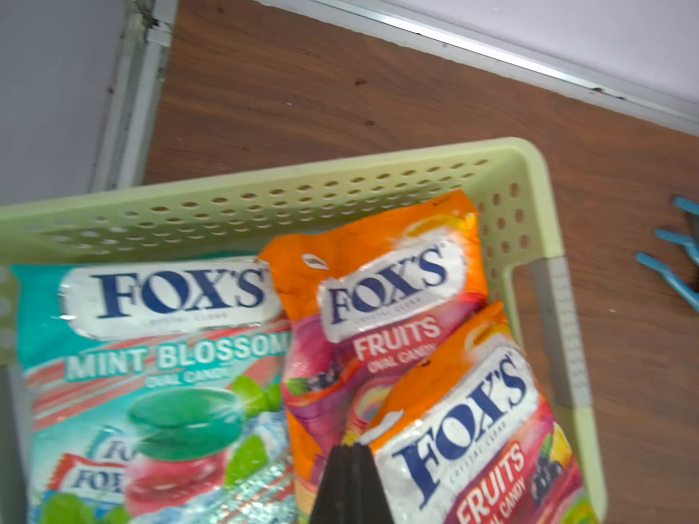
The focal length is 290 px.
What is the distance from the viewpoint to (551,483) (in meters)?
0.123

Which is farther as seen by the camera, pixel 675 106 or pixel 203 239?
pixel 675 106

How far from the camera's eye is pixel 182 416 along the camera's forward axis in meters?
0.132

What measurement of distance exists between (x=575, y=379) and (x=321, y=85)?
0.860ft

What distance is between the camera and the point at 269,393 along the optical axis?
141 millimetres

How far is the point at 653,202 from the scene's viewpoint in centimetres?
27.7

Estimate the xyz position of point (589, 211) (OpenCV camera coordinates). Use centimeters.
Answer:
(21.5, -4.2, 26.8)

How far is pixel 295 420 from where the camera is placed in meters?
0.135

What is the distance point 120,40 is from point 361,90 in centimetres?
20.5

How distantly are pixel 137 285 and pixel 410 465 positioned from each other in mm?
137

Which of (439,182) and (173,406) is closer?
(173,406)

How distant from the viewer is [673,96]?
292 millimetres

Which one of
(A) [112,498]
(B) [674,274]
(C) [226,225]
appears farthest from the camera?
(B) [674,274]

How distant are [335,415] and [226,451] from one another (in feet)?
0.176

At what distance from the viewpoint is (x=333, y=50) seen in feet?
0.838

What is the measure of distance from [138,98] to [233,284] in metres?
0.202

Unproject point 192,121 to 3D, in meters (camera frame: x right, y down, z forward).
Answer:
(-0.123, -0.102, 0.234)

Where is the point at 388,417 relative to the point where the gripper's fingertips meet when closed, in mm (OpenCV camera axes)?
(16, 3, 23)

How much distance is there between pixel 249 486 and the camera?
0.134 metres

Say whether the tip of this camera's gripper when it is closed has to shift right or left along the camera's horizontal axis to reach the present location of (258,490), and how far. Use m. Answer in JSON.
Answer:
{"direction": "left", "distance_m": 0.043}

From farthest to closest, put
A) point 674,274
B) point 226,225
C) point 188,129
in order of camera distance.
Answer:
point 674,274 → point 188,129 → point 226,225

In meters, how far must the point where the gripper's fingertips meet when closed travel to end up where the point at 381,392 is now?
0.046

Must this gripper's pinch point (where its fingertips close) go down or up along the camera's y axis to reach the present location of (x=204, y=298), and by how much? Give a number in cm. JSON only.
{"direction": "up", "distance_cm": 3.9}

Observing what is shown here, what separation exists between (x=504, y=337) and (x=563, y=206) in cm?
19.2

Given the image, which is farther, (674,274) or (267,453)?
(674,274)

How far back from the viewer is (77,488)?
0.122 m

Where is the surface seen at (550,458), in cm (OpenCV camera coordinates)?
(8.9, 8.1, 12.6)
